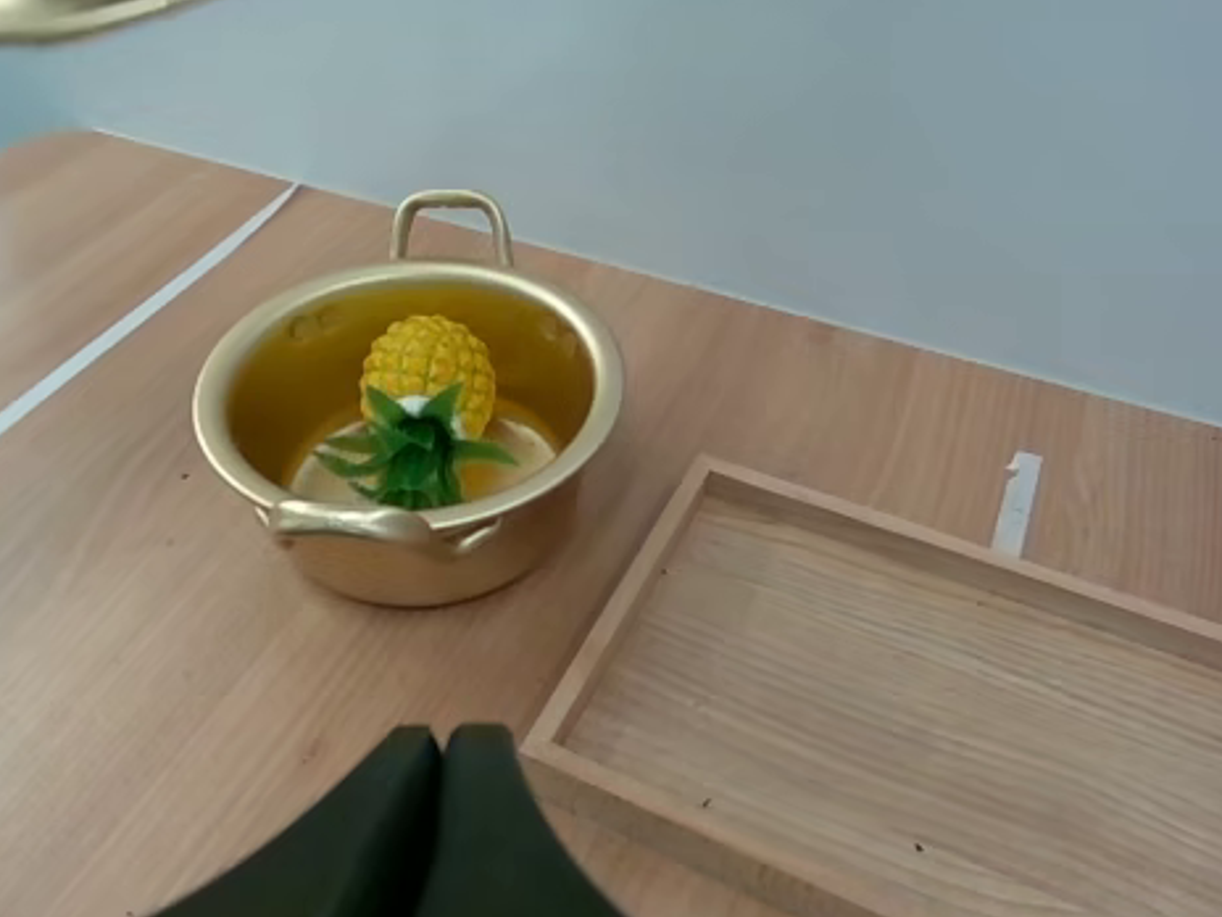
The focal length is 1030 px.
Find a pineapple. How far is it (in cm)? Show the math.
Location: (425, 372)
Edge pixels: (361, 384), (513, 463)
Apparent size = √((513 − 361)² + (463 − 384)²) = 171 px
Real size ≈ 7.0 cm
Depth = focal length × real size ÷ apparent size = 1030 × 7.0 ÷ 171 = 42.2 cm
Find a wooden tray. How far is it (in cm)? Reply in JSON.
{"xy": [978, 776], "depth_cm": 34.4}
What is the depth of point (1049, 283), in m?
0.471
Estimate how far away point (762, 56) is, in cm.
46.0
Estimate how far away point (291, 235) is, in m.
0.604
